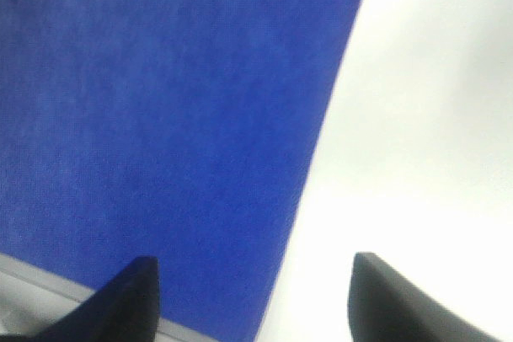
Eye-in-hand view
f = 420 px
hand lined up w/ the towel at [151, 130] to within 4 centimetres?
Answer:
No.
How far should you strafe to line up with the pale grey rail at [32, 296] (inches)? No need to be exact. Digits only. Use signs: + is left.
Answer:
6
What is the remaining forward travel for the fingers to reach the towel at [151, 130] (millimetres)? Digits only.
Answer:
146
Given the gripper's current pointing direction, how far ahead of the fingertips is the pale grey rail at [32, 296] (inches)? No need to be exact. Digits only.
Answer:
6
